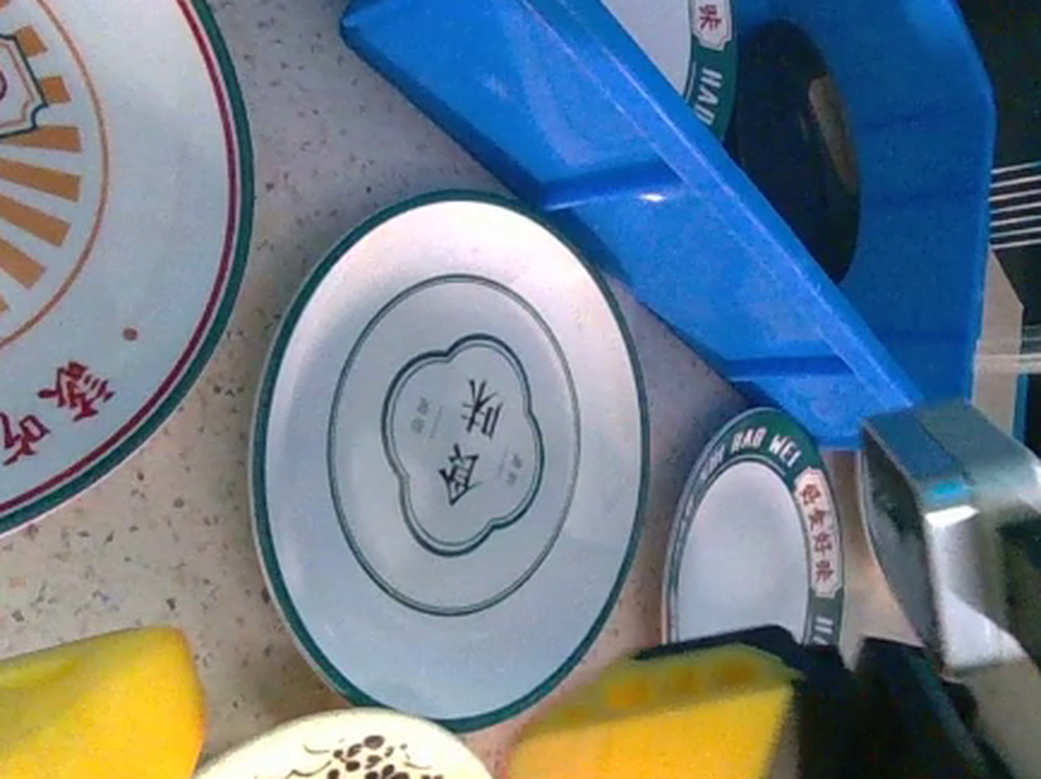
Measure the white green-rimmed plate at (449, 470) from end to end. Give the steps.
Real size: about 17.0 cm
Endpoints: (399, 709), (501, 201)
Size in the image = sqrt((501 - 399)^2 + (709 - 201)^2) = 518 px
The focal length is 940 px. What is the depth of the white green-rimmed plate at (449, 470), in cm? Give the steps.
Distance from the camera = focal length * real size / size in the image = 940 * 17.0 / 518 = 30.8 cm
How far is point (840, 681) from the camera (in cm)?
20.6
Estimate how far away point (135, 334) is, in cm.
23.2
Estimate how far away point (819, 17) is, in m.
0.529
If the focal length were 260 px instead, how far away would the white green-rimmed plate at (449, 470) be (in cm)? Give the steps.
Distance from the camera = focal length * real size / size in the image = 260 * 17.0 / 518 = 8.5 cm
